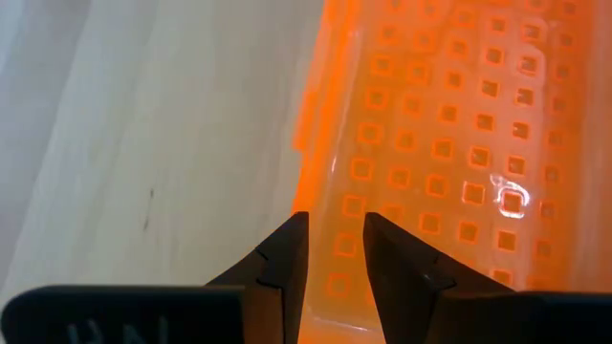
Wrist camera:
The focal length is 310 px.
The orange lid seen at (449,143): lateral and vertical shift needed to align the TCP in mm? -> 58 mm right, 19 mm up
How far past the fingertips, in the pointing direction, is the orange lid seen at (449,143) in mm? -> 48 mm
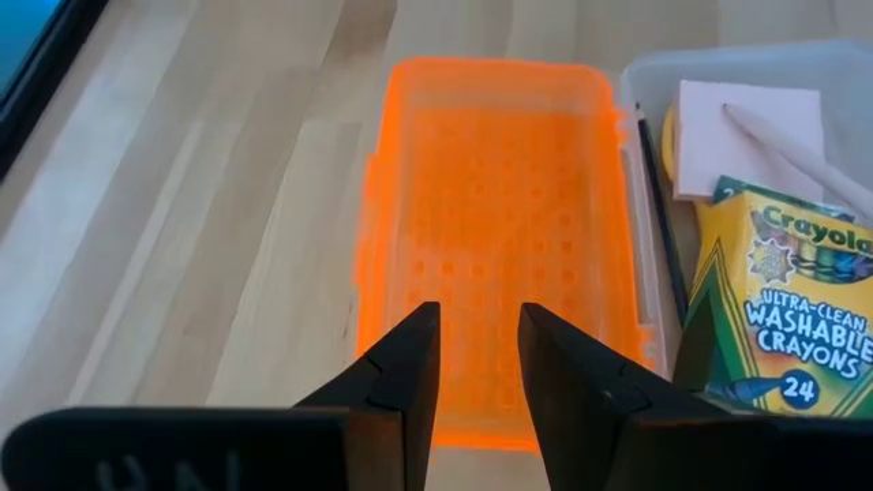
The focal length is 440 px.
How far past the fingertips, in the pointing direction, is the green-and-yellow crayon box seen at (785,307) in mm? -> 77 mm
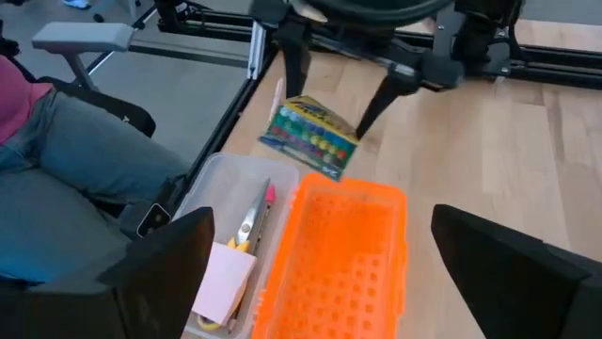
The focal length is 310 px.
How far past the fingertips, in the pointing direction, is the yellow-handled scissors seen at (250,223) in mm? -> 254 mm
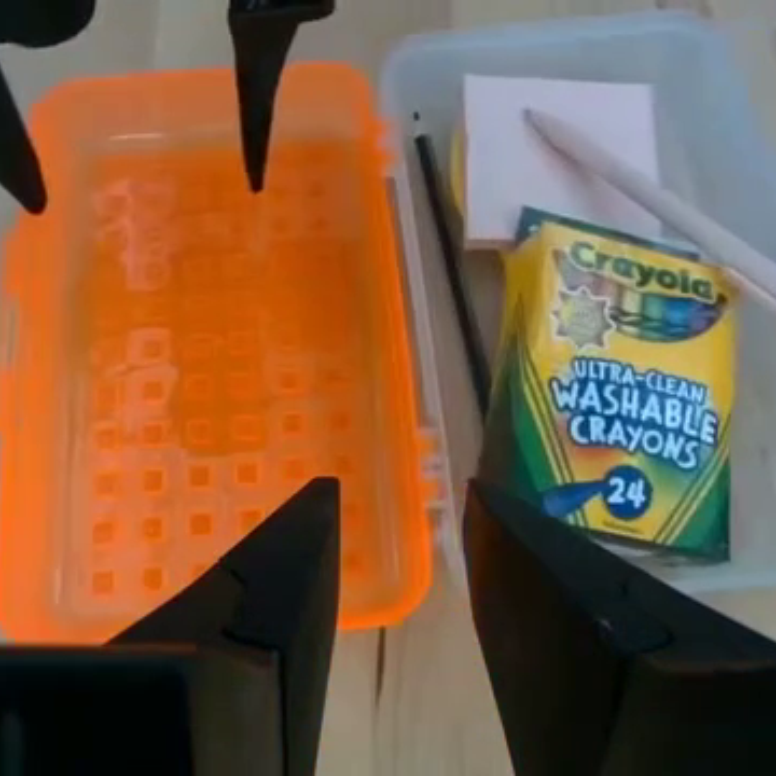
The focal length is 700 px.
How far past the fingertips, in the pointing direction, is the light pencil in mm? -> 146 mm
